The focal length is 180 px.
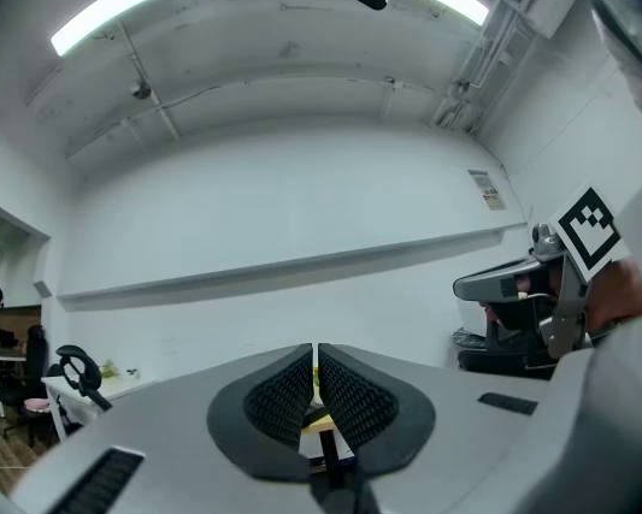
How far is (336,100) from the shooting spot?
65.81 inches

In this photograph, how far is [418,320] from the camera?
4.173ft

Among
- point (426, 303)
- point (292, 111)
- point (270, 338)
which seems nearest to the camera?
point (270, 338)

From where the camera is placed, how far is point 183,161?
1417 mm

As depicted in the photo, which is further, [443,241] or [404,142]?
[404,142]

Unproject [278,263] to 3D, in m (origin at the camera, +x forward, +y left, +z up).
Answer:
(1.188, 0.281, -0.041)

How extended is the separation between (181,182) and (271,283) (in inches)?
49.87

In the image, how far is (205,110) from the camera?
139.9 centimetres

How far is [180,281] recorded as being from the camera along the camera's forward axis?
1129mm

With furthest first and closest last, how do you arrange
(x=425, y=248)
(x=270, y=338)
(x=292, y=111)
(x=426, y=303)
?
(x=292, y=111) > (x=425, y=248) > (x=426, y=303) > (x=270, y=338)

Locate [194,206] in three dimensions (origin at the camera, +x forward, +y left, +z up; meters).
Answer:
(1.259, 1.023, 0.409)

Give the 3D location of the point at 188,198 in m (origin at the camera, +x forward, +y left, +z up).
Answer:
(1.282, 1.115, 0.497)

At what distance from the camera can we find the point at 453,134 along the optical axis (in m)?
2.00

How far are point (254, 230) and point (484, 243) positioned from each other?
7.397ft

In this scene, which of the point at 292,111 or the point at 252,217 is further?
the point at 292,111

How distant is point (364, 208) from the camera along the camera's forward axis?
1.37m

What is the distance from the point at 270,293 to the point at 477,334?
4.727 feet

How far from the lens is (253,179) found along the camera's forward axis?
1383mm

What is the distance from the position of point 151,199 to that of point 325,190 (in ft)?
5.28

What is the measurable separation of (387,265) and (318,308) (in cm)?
63.5

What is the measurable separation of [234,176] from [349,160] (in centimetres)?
104.1

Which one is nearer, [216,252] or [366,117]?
[216,252]

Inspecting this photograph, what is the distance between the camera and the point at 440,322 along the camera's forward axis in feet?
4.20
